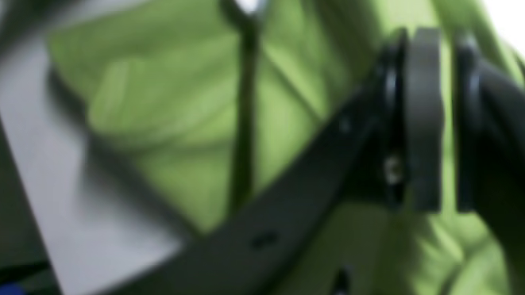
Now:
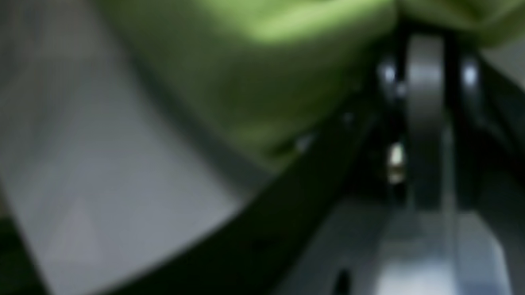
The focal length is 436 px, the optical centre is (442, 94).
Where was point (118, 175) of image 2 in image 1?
out of view
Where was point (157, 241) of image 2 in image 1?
out of view
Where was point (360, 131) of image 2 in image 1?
on the gripper
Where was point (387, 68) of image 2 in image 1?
on the gripper
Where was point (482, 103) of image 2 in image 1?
on the gripper
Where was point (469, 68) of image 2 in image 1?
on the gripper
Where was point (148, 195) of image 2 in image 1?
out of view
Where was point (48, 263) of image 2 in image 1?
out of view
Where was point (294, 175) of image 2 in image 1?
on the gripper
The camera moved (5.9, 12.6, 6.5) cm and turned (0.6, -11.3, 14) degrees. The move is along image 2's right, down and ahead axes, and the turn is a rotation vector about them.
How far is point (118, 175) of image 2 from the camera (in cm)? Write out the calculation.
Match in image 1: out of view, so can't triangulate
Estimated depth ≈ 12.2 cm
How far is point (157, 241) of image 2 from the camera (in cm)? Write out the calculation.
Match in image 1: out of view, so can't triangulate
Estimated depth ≈ 11.9 cm
